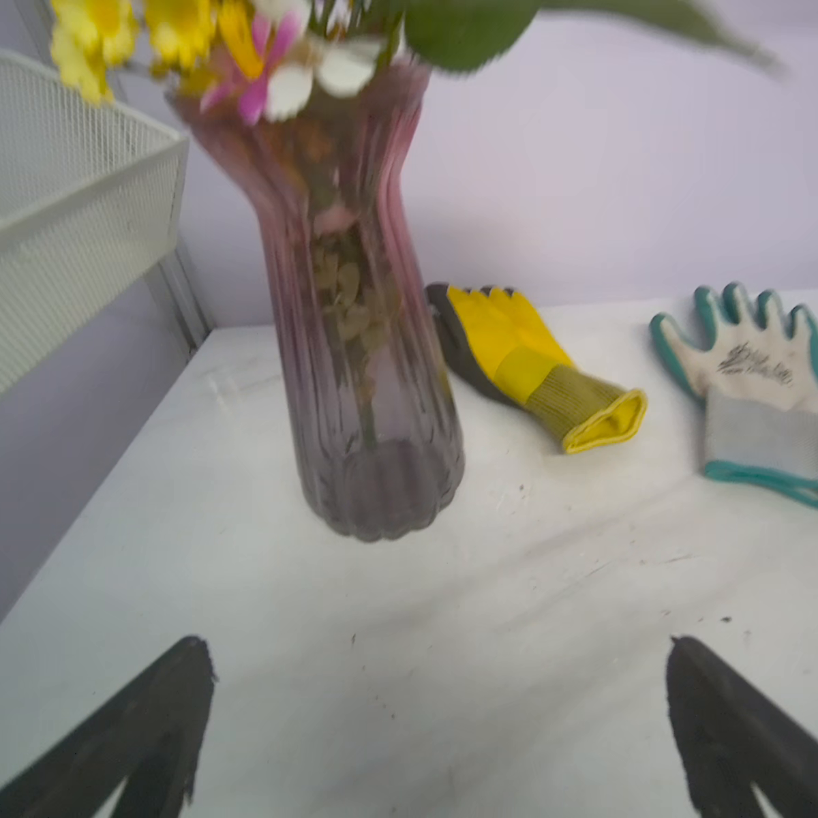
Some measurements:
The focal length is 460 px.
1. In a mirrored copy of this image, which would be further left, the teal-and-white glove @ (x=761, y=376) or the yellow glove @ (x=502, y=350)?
the teal-and-white glove
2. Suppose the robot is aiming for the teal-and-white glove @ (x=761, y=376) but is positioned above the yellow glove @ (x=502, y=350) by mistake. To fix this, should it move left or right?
right
